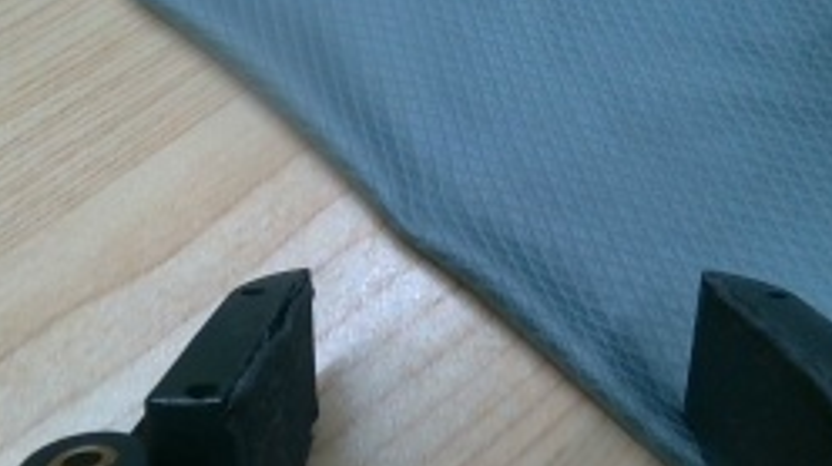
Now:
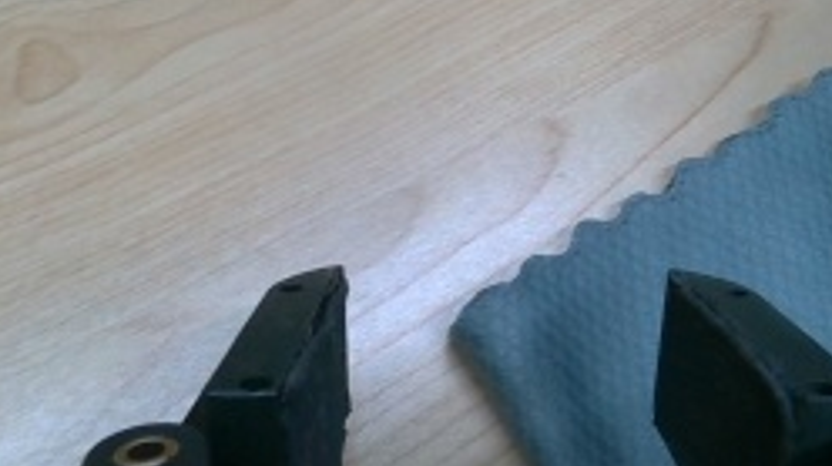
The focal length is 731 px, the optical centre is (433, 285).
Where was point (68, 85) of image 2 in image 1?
out of view
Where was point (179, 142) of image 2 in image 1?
out of view
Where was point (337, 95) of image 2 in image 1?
out of view
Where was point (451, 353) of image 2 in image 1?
out of view
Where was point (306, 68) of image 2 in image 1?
out of view
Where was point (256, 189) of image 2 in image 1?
out of view
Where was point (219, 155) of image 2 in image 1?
out of view
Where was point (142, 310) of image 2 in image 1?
out of view
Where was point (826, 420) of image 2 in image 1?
on the gripper
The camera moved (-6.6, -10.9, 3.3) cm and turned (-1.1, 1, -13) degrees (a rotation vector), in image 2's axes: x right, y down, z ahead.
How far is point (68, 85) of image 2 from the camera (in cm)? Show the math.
In image 1: out of view, so can't triangulate
Estimated depth ≈ 13.5 cm
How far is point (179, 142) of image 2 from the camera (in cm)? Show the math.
In image 1: out of view, so can't triangulate
Estimated depth ≈ 13.3 cm
